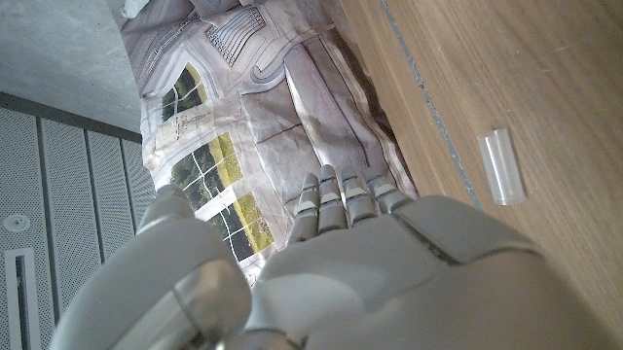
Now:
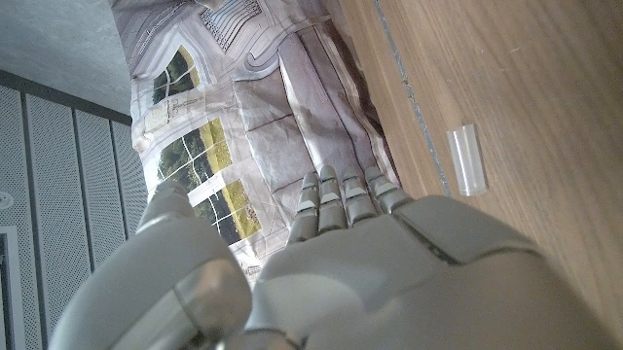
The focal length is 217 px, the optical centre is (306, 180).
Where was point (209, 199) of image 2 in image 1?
[221, 214]
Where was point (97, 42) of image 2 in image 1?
[107, 64]
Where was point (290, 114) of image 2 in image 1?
[299, 124]
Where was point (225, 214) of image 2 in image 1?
[237, 228]
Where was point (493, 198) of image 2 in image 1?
[533, 207]
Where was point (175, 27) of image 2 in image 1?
[182, 45]
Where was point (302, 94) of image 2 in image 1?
[310, 104]
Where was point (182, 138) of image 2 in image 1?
[192, 154]
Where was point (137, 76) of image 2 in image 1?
[146, 95]
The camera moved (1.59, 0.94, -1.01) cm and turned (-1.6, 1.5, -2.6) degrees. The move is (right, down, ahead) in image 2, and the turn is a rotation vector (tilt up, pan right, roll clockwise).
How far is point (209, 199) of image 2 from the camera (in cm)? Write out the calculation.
Match in image 1: (221, 214)
Lens distortion: small
Corrected for the turn = (221, 214) rotated by (1.6, -1.5, 2.6) degrees = (213, 204)
Shift in y = 204 - 199 = 5 px, too small to triangulate
Depth ~ 64.1 cm
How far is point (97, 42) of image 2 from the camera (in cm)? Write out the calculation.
Match in image 1: (107, 64)
Lens distortion: small, but non-square pixels can throw off triangulation
Depth ~ 102.2 cm
